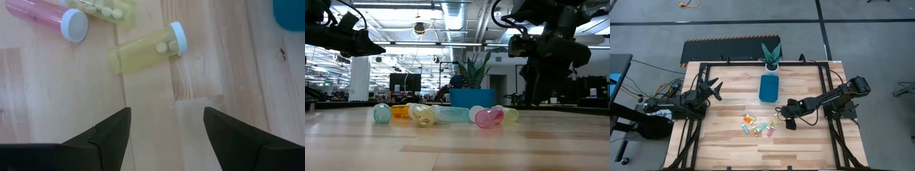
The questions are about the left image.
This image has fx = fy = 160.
**Question:** Distance, please: fingertips to the yellow bottle at pixel <145, 49>. (Unit: inches)
**Answer:** Something like 2.6 inches.

